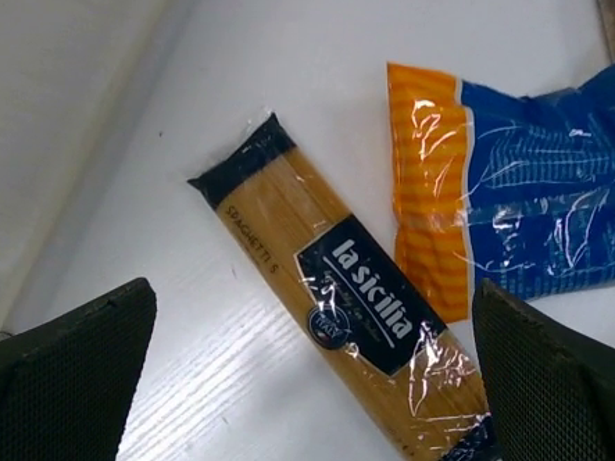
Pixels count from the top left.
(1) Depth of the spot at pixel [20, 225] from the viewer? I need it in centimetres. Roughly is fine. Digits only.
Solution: 34
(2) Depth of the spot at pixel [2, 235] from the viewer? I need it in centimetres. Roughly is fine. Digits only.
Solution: 34
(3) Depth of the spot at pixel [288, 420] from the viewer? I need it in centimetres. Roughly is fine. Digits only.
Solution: 38
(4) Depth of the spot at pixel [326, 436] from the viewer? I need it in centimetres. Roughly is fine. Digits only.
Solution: 38
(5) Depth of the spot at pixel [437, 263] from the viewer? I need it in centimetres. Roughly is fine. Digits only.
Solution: 37
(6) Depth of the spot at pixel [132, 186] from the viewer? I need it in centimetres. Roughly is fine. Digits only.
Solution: 42
